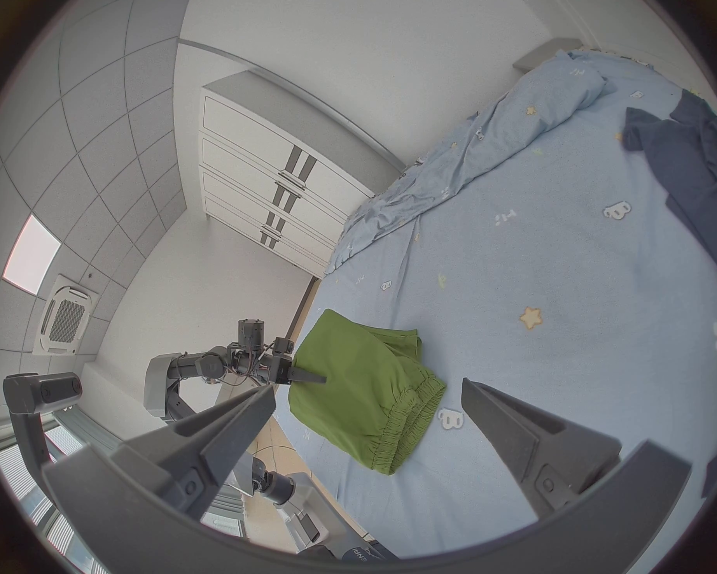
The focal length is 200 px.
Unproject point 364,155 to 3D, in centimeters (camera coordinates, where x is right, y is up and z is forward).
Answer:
(4.0, 102.2, 141.0)

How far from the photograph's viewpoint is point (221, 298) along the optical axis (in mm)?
2984

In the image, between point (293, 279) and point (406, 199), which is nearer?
point (406, 199)

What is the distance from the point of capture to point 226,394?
251.1cm

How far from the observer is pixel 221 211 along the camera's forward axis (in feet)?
6.538

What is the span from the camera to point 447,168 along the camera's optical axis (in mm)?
586

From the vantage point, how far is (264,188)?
1.561 metres

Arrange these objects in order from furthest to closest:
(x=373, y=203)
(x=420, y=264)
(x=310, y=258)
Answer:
(x=310, y=258)
(x=373, y=203)
(x=420, y=264)

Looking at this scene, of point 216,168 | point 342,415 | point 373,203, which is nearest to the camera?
point 342,415

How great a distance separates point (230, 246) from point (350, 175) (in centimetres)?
299.3

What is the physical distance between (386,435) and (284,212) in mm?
1902

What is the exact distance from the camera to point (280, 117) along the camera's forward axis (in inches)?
42.22

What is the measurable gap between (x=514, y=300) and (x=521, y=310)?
0.023 meters

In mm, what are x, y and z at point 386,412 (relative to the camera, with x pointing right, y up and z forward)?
(47, -213, 307)

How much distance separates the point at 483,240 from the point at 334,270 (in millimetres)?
1019

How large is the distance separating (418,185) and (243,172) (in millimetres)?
1528

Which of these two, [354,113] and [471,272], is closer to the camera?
[471,272]

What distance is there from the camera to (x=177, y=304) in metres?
2.601

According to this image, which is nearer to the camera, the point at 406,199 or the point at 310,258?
the point at 406,199

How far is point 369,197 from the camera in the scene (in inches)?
54.40

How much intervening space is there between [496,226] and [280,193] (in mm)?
1668

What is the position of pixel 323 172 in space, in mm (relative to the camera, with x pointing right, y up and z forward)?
(-249, 800, 1294)

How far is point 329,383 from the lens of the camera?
0.363m
